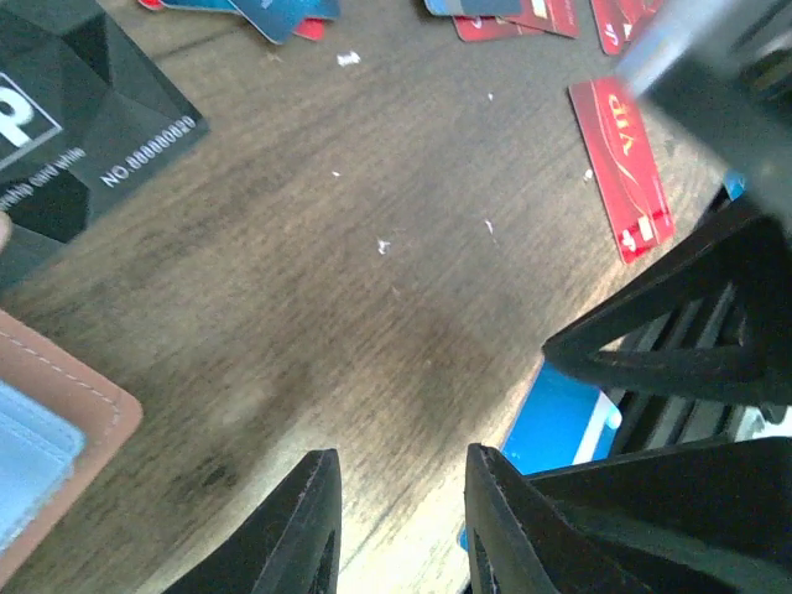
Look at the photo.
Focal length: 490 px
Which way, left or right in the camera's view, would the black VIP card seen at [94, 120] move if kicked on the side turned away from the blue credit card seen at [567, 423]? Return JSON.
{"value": "right"}
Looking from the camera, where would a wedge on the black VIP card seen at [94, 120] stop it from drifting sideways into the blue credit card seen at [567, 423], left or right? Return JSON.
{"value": "right"}
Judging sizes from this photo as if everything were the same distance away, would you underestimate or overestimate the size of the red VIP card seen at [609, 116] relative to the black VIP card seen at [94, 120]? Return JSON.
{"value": "underestimate"}
